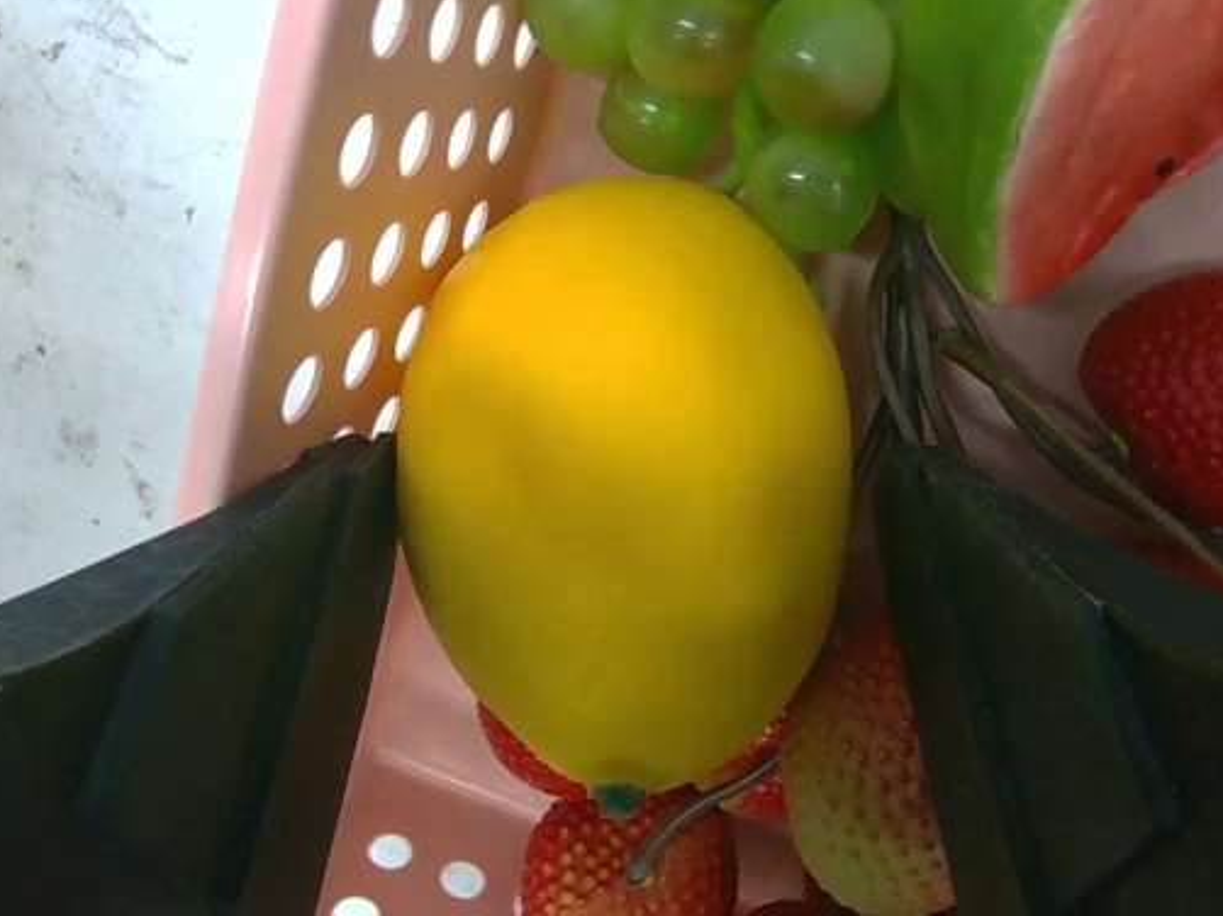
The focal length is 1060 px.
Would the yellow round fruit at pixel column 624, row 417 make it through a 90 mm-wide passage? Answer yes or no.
Yes
